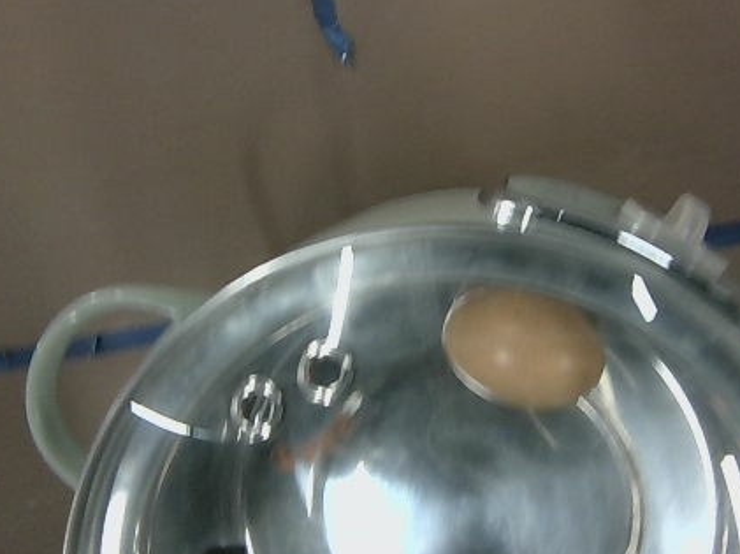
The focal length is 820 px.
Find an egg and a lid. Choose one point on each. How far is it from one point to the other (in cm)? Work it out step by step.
Egg: pixel (522, 347), depth ≈ 28.3 cm
Lid: pixel (311, 422), depth ≈ 32.4 cm
Offset across the image ≈ 8.6 cm
Depth offset = 32.4 - 28.3 = 4.1 cm
Distance = √(offset across the image² + depth offset²) = √(8.6² + 4.1²) = 9.5 cm
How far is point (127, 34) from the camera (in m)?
0.367
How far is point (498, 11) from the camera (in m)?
0.346
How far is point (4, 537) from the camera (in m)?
0.405
